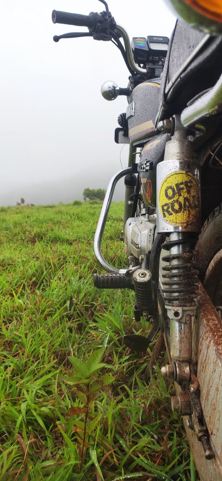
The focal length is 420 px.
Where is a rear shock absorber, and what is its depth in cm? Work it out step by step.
Pixel: (180, 234)
Edge pixels: (177, 117), (181, 359)
Size in pixels = √((181 - 177)² + (359 - 117)²) = 242 px
True size ≈ 38.3 cm
Distance = focal length · true size / size in pixels = 420 · 38.3 / 242 = 66.5 cm
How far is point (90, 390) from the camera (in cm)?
72.2
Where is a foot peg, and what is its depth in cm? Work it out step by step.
Pixel: (113, 281)
Edge pixels: (93, 280), (132, 283)
Size in pixels = √((132 - 93)² + (283 - 280)²) = 39 px
True size ≈ 9.1 cm
Distance = focal length · true size / size in pixels = 420 · 9.1 / 39 = 98.0 cm
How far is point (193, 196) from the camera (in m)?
0.66
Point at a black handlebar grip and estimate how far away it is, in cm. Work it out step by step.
Pixel: (73, 19)
Edge pixels: (51, 16), (95, 21)
Size in pixels = √((95 - 51)² + (21 - 16)²) = 44 px
True size ≈ 11.0 cm
Distance = focal length · true size / size in pixels = 420 · 11.0 / 44 = 105.0 cm
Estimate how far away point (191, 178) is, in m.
0.66
